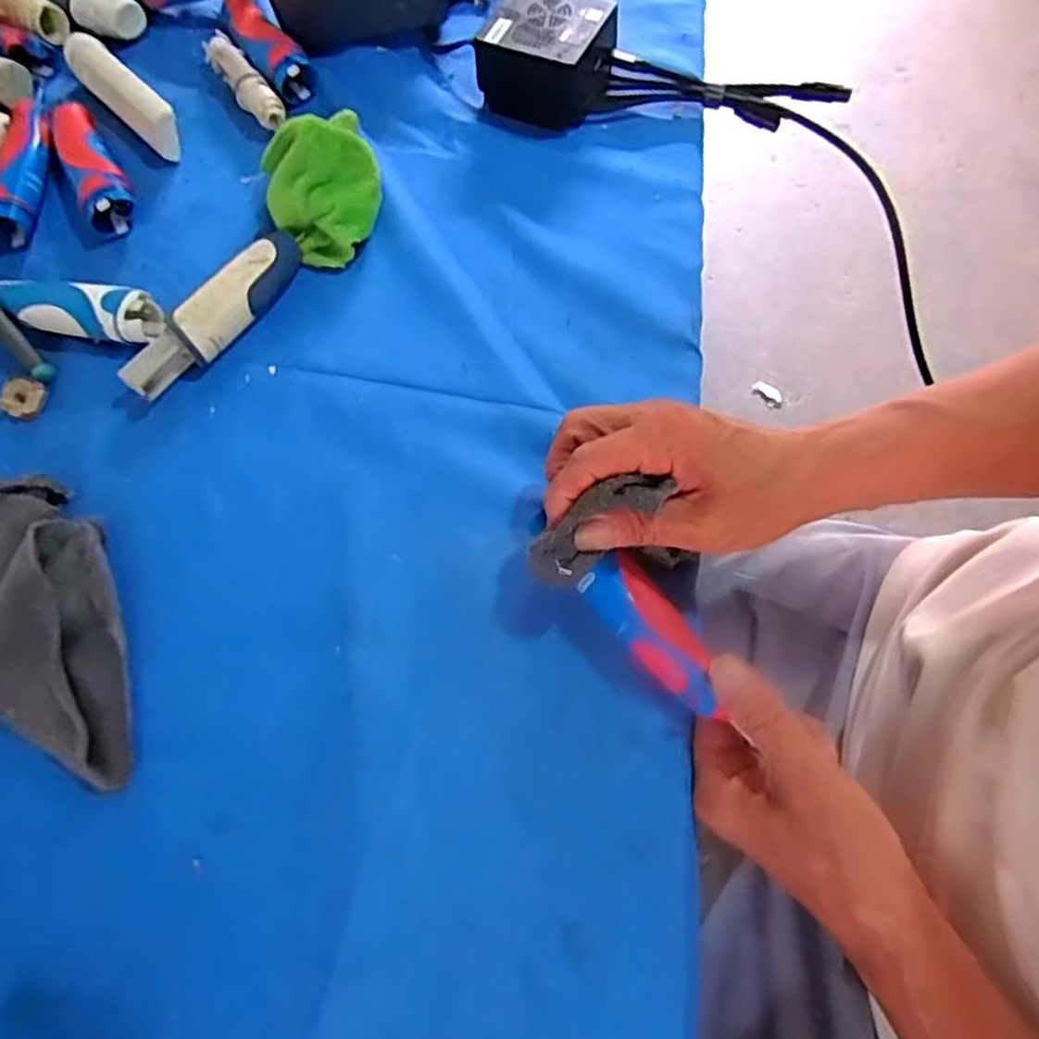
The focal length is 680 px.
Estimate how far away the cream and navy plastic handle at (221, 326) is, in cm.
41.9
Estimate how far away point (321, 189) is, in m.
0.40
